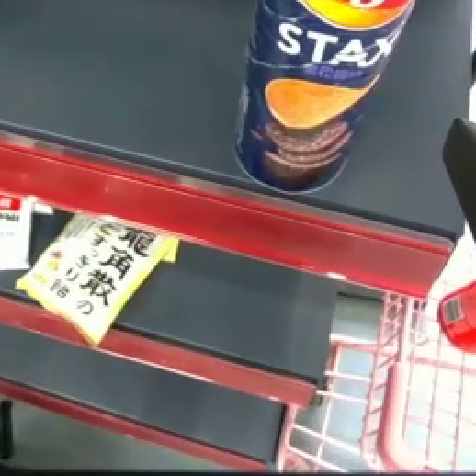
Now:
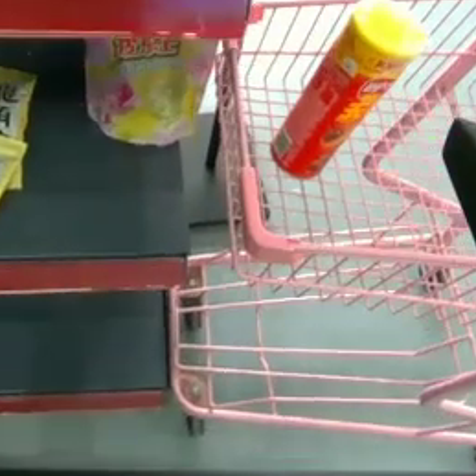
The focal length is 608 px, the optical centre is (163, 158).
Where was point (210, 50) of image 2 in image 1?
hidden
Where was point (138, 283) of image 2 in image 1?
[261, 391]
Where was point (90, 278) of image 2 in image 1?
[217, 372]
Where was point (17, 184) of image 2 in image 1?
[169, 258]
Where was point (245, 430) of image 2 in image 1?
out of view
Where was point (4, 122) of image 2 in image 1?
hidden
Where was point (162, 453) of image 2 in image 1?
out of view
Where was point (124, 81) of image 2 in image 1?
hidden
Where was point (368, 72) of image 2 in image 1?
out of view
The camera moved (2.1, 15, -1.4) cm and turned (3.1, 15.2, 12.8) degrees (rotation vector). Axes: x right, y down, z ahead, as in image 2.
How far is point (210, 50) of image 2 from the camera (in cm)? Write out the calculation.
In image 1: hidden, so can't triangulate
Depth ≈ 71.1 cm
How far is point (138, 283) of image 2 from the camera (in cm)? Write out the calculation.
In image 1: (261, 391)
Lens distortion: small
With the camera's turn undone = (261, 391) rotated by (-3.1, -15.2, -12.8) degrees = (153, 415)
Shift in y = 415 - 283 = 132 px
Pixels from centre = 415 - 158 = 257 px
Depth = (focal length × move down - pixels from centre × move ahead) / shift = (608 × 15 - 257 × (-1.4)) / 132 = (9120 - (-359.8)) / 132 = 9479.8 / 132 = 71.8 cm
